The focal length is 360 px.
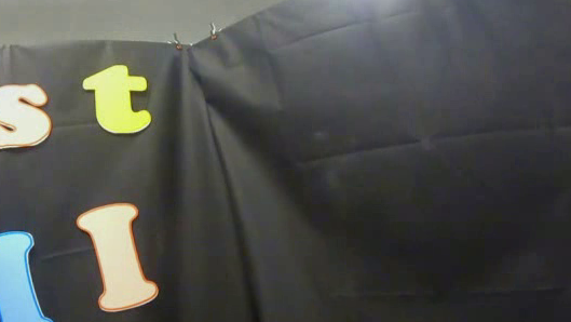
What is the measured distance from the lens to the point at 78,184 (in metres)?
0.75

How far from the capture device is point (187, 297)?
0.80 meters

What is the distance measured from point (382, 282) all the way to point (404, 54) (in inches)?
22.56

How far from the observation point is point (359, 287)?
0.70 metres

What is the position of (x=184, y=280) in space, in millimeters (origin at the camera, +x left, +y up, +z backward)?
(261, -353, -820)

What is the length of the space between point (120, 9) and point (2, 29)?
1.473 ft

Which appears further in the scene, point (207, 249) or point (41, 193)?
point (207, 249)

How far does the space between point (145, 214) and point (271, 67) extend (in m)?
0.57

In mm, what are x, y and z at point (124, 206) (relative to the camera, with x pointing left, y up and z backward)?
(409, -124, -804)

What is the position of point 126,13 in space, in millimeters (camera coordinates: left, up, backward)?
(520, 686, -1123)

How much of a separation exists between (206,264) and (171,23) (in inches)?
40.33

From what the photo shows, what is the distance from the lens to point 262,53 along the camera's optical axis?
0.96 metres

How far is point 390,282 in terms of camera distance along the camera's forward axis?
671 millimetres

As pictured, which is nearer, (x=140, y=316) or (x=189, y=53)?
(x=140, y=316)

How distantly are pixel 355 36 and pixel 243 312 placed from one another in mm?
860

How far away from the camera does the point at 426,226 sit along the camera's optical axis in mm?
659

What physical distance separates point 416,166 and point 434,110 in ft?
0.48

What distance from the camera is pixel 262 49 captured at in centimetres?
96.3

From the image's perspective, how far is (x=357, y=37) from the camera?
81.3 cm

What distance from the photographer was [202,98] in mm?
1044
